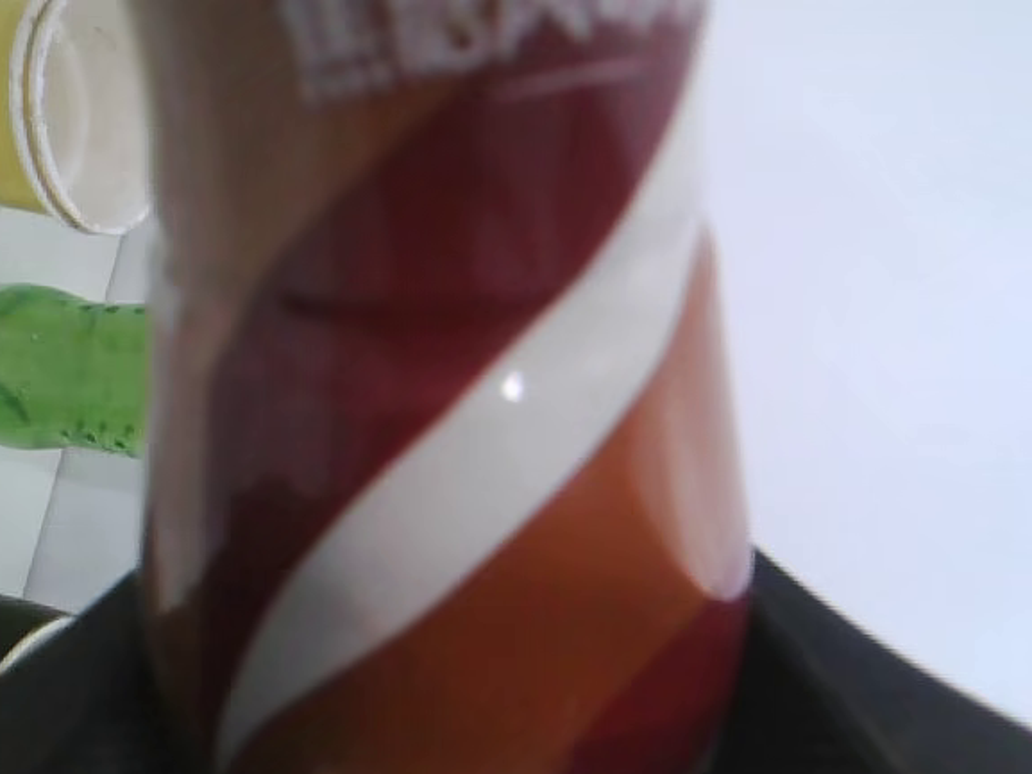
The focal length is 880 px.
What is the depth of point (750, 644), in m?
0.088
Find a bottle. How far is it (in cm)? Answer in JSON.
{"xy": [36, 367], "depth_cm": 33.4}
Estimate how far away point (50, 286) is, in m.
0.396
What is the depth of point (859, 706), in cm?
7.3
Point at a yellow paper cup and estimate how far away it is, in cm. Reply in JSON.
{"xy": [16, 102], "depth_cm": 24.3}
